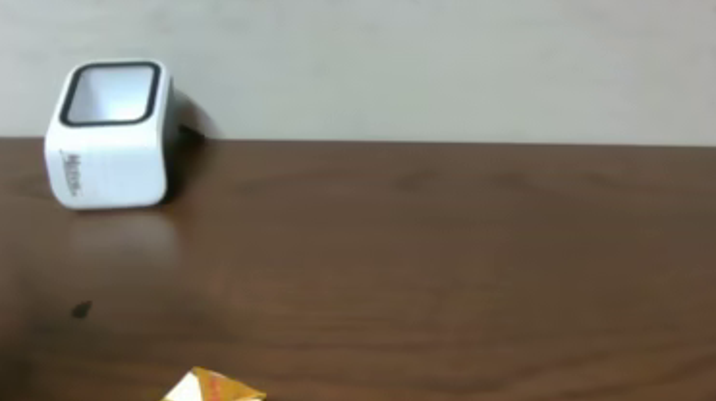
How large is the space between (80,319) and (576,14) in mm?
464

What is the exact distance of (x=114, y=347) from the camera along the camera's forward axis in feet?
1.179

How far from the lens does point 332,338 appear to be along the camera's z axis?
1.184ft

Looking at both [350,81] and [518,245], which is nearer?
[518,245]

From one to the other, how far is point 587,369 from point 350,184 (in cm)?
26.5

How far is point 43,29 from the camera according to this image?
1.944ft

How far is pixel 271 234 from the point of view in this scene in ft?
1.534

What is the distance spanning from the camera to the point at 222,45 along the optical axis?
588 mm

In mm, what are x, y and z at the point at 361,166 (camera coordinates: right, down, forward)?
(4, -30, 567)

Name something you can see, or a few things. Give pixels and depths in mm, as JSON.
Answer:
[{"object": "scanner", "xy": [112, 133], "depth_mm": 481}]

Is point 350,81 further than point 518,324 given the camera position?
Yes

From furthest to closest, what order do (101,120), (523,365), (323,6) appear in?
(323,6)
(101,120)
(523,365)

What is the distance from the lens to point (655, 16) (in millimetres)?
547

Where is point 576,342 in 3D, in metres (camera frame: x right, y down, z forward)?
(0.125, 0.082, 0.351)

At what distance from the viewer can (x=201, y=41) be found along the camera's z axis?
588 mm

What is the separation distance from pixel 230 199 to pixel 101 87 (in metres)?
0.140

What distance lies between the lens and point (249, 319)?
14.94 inches

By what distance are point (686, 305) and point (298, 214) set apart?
0.280 metres
